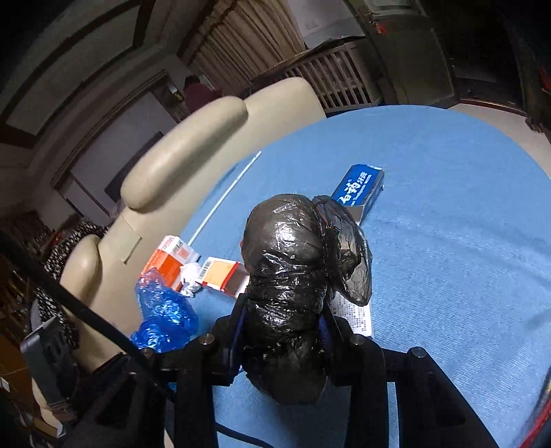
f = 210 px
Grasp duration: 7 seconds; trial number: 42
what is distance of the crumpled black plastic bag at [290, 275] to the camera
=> 94 millimetres
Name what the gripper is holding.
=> A crumpled black plastic bag
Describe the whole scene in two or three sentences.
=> A dark gripper is holding a bundled black plastic bag above a surface covered in blue cloth. Several small boxes and a crumpled blue plastic bag lie nearby, next to a cream padded seat. The view is tilted, with curtains and other furniture in the background.
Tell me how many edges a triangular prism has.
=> Nine edges
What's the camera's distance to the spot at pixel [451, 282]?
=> 161 millimetres
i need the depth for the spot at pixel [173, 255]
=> 394 millimetres
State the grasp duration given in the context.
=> 7 seconds
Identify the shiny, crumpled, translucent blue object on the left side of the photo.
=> It is a crumpled blue plastic bag.
